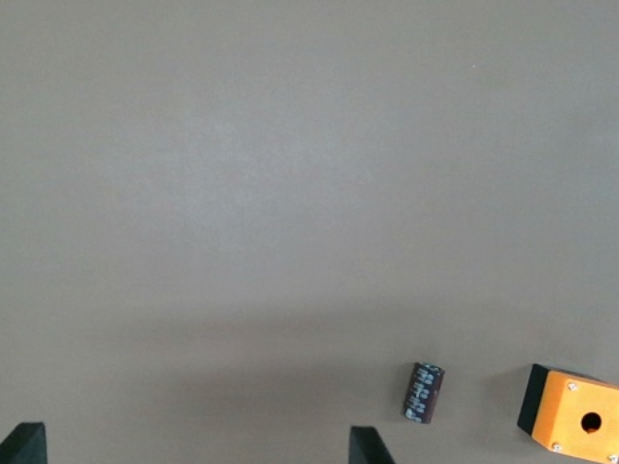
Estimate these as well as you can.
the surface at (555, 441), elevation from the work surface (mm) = 62
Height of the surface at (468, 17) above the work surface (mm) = 0
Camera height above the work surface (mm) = 586
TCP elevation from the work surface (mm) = 426
